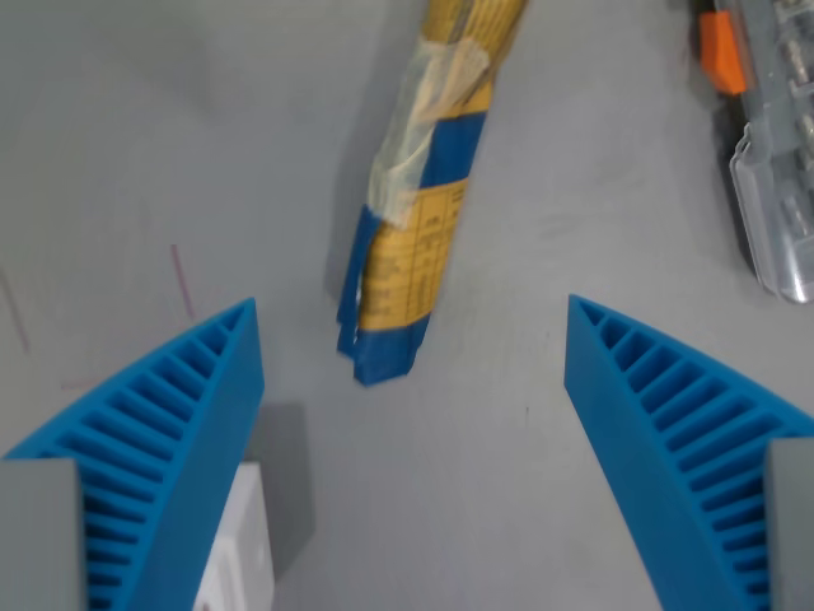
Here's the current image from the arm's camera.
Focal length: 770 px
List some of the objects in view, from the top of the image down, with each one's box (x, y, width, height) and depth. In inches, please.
clear plastic case: [719, 0, 95, 303], 10.1 in
yellow and blue wrapper: [337, 0, 188, 386], 9.7 in
orange plastic part: [700, 10, 47, 85], 9.6 in
white box: [193, 463, 82, 148], 11.1 in

